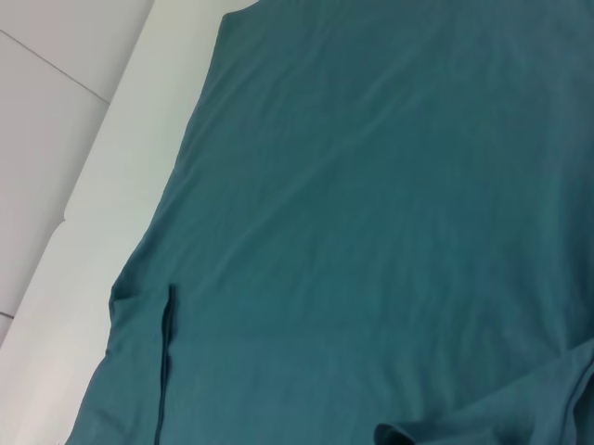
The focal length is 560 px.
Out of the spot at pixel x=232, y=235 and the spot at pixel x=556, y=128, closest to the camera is the spot at pixel x=556, y=128.
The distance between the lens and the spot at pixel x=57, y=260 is 31.2 inches.
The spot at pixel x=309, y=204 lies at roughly 18.6 inches from the camera.
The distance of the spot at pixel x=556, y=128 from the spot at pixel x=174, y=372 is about 14.1 inches.
